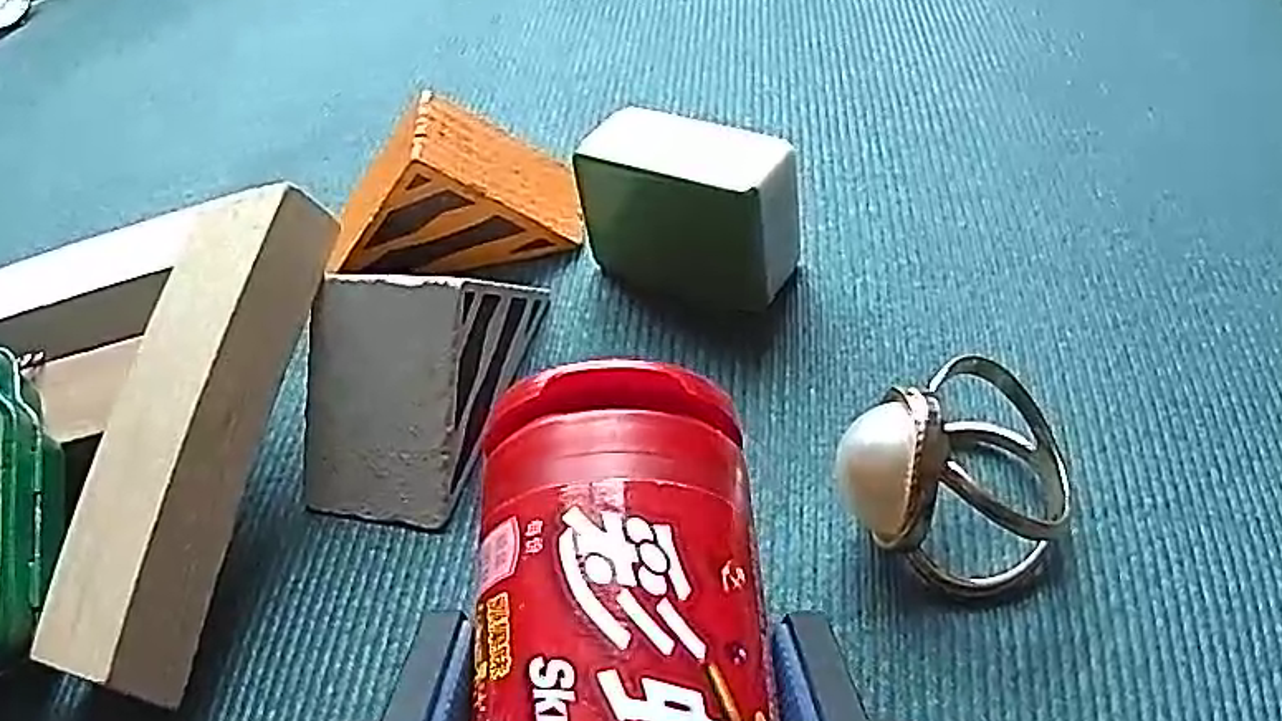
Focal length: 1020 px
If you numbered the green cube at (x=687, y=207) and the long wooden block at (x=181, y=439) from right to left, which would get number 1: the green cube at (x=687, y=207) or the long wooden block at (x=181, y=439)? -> the green cube
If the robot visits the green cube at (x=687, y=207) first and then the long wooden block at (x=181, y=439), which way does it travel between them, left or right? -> left
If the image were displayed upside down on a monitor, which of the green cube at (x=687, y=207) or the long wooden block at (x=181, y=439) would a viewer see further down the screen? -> the green cube
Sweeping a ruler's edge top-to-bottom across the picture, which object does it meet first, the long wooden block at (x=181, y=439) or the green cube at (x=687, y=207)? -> the green cube
